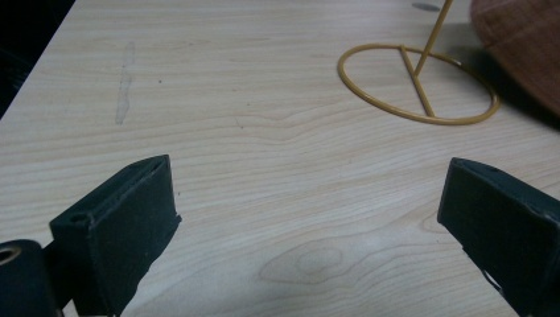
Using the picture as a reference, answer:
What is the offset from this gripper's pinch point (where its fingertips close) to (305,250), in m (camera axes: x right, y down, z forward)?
(0.004, 0.041, 0.039)

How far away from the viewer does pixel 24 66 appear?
3.612ft

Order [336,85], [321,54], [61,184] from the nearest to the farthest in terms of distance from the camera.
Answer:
1. [61,184]
2. [336,85]
3. [321,54]

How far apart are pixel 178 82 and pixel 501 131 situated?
29.0cm

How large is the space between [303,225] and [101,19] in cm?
38.5

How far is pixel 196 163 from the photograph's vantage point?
0.634 ft

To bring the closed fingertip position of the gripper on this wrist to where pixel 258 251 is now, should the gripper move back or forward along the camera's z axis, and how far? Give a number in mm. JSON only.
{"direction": "forward", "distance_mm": 37}

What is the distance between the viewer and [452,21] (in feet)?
1.504

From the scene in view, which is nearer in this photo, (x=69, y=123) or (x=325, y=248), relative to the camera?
(x=325, y=248)

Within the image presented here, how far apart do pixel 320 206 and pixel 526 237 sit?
115 millimetres

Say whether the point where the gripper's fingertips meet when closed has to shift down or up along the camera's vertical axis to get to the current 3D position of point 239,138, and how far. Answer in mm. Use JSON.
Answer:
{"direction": "up", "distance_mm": 23}

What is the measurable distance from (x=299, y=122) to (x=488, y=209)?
17.0 centimetres

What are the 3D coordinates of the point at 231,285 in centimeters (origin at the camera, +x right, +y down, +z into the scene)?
(-2.3, 6.1, 13.7)

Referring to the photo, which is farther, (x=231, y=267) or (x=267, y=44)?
(x=267, y=44)

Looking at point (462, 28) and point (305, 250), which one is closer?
point (305, 250)

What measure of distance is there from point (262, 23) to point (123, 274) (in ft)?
1.276

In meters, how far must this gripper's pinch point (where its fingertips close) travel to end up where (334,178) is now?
0.083

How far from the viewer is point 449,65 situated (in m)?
0.337

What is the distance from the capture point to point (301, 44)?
35.0 cm

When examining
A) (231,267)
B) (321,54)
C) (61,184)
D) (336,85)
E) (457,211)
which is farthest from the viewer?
(321,54)

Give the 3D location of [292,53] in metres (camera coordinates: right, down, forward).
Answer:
(0.014, -0.121, 0.328)

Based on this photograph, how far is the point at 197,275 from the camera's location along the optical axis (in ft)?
0.455

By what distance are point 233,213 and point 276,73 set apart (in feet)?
0.574

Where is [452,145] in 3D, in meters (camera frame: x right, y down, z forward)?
(0.136, -0.010, 0.226)

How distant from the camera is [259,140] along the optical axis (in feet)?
0.705

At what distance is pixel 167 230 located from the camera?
0.085m

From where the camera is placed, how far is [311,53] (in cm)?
33.3
